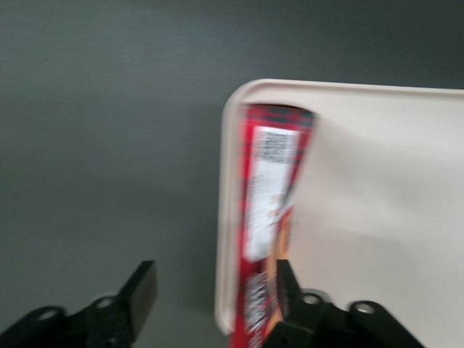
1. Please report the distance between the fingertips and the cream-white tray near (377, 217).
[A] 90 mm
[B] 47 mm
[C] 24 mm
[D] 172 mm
[D]
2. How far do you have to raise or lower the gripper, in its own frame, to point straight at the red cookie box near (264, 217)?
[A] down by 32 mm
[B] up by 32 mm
[B]
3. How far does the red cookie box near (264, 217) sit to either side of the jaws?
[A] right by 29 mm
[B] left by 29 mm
[A]
